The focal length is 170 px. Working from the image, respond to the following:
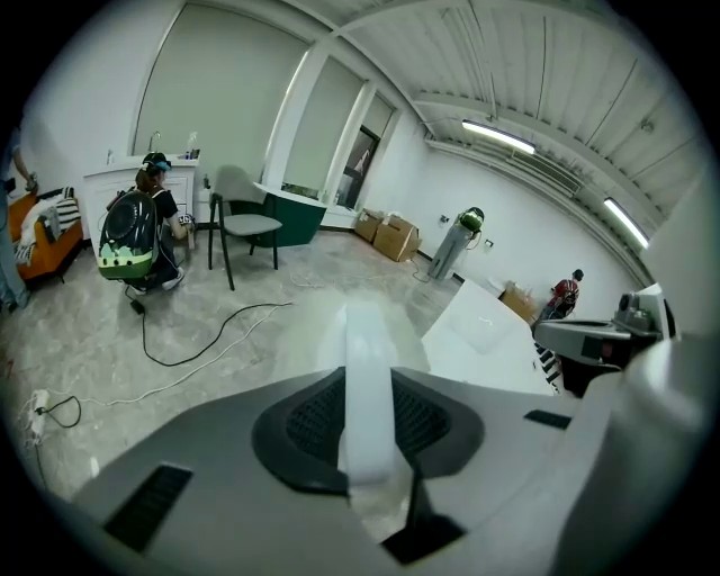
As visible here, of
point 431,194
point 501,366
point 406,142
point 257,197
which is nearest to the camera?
point 501,366

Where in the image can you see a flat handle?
(368, 384)

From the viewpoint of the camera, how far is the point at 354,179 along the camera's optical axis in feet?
9.546

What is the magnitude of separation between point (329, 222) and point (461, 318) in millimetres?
2466

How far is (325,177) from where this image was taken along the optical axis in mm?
2363

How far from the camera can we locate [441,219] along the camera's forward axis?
3433 mm

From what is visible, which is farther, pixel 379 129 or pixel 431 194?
pixel 431 194

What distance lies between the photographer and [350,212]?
298.0cm

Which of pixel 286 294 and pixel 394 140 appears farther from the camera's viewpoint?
pixel 394 140

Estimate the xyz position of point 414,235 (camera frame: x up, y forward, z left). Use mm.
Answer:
(849, 2713, -895)

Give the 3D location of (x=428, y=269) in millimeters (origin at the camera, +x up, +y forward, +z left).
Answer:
(328, 3180, -1307)

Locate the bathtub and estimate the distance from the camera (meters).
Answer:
(486,330), 1.324 meters

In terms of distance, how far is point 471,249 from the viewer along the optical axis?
125.36 inches

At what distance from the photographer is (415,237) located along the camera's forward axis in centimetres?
279.6

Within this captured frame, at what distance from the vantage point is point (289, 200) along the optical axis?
4.759ft

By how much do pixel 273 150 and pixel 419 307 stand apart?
2517 mm

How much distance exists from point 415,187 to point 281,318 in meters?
4.099

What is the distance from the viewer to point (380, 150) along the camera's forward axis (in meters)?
2.622

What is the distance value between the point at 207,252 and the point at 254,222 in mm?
691
